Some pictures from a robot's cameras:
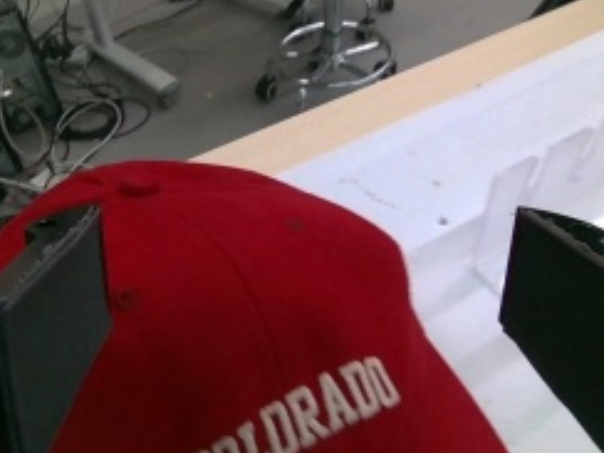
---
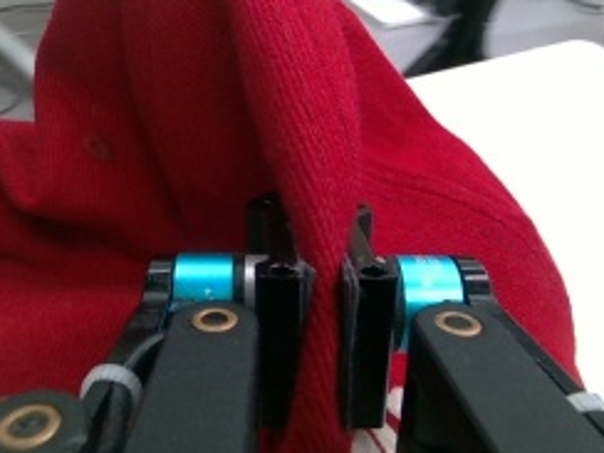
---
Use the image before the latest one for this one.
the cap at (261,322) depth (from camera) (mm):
176
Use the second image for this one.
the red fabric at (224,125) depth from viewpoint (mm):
112
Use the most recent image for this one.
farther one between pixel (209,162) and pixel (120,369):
pixel (209,162)
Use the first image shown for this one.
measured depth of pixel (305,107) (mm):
1478
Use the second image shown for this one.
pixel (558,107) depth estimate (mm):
565
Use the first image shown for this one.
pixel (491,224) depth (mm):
286
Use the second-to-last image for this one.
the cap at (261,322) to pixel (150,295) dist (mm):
37
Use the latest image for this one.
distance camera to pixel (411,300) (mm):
84
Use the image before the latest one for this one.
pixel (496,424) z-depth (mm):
248
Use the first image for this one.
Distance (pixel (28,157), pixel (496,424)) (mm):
1394
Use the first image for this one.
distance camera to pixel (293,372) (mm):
180
